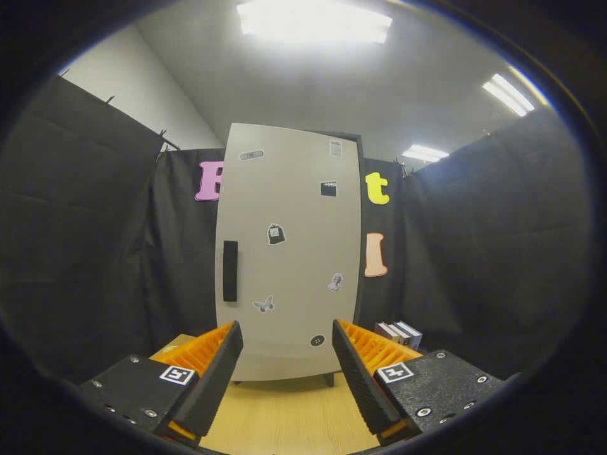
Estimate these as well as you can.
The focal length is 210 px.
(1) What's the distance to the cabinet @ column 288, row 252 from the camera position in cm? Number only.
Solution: 40
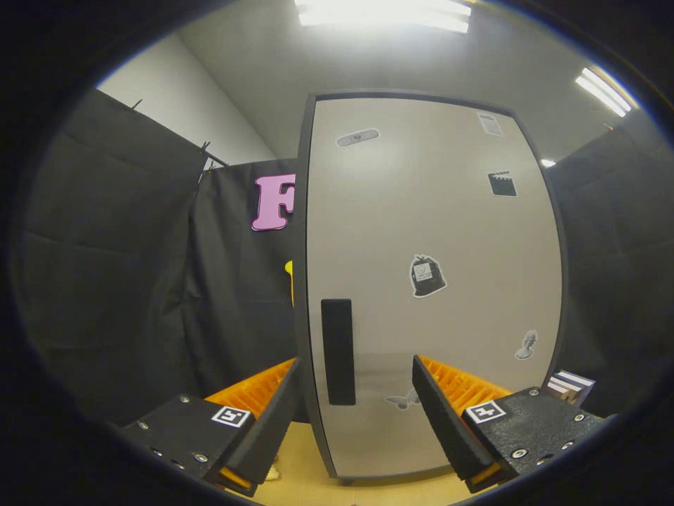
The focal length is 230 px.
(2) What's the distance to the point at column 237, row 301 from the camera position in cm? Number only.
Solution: 86
